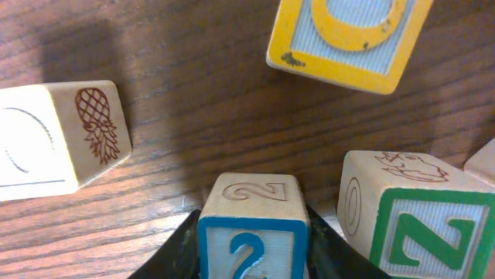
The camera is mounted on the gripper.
**Question:** Rotate this image 180 degrees: would the cube at 253,224 then appear lower than the block at 64,139?
**Answer:** no

**Question:** After turning this image a quarter turn counterclockwise, is the block at 64,139 below or above the cube at 253,224?
**Answer:** below

**Question:** If this photo were printed on thin paper and held up to a light, would the block at 64,139 look to the right or left of the cube at 253,224 when seen from the back?
**Answer:** right

